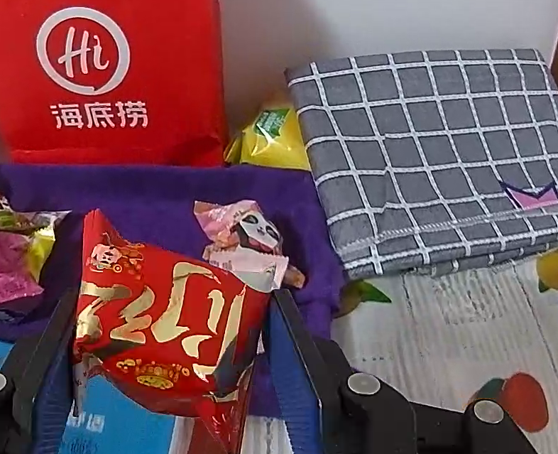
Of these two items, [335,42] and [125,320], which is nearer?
[125,320]

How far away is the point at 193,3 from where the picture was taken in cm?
29.8

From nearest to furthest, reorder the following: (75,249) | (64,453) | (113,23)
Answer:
(64,453)
(113,23)
(75,249)

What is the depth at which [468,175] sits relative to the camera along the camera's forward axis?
0.403 m

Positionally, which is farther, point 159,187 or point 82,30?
point 159,187

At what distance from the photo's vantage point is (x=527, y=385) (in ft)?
0.956

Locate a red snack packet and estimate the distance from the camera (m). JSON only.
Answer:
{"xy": [169, 330], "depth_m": 0.095}

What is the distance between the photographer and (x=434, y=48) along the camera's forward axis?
1.526 feet

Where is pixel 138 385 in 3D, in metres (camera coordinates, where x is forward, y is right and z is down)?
(0.092, -0.031, 0.037)

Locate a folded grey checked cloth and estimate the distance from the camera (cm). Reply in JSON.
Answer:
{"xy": [446, 153], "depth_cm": 41.3}

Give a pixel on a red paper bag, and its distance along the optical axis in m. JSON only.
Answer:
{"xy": [91, 46], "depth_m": 0.308}

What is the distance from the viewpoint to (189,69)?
338 mm

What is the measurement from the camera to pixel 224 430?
0.347 ft

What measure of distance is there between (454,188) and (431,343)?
151mm

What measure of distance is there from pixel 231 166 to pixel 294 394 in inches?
12.88

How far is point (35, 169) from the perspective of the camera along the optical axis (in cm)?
38.5

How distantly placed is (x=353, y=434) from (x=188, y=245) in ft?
1.018

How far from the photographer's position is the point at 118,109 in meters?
0.357

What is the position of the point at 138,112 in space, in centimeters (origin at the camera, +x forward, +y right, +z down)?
(36.0, -12.1, -10.1)

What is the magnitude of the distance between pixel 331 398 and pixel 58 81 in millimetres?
358

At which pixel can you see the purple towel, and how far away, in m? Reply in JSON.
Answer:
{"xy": [162, 195], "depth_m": 0.401}
